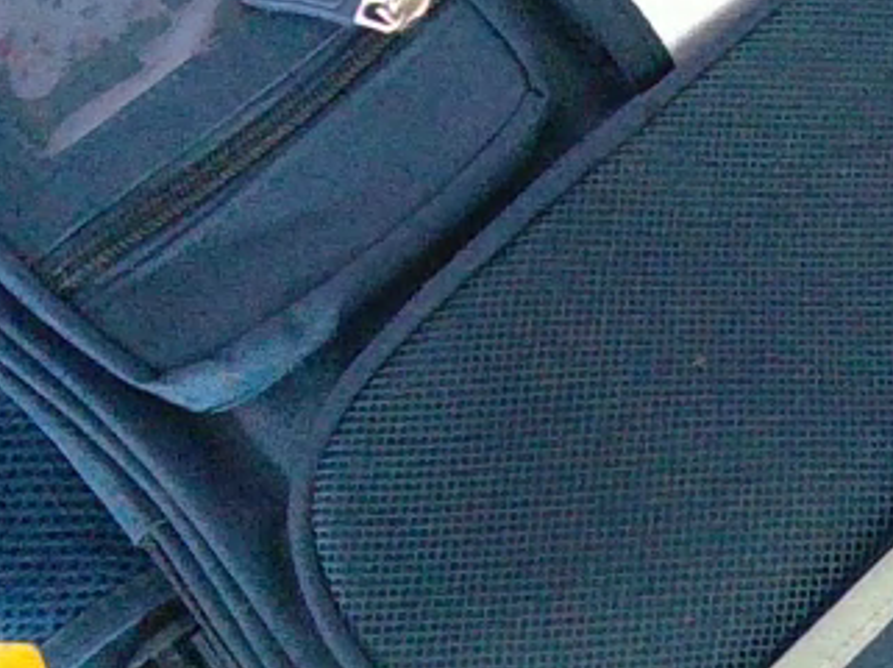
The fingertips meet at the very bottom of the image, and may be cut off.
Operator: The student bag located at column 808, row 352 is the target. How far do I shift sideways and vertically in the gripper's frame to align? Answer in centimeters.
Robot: 4.1 cm right / 4.2 cm down.
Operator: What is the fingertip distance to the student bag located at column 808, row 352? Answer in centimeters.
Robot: About 12.8 cm.
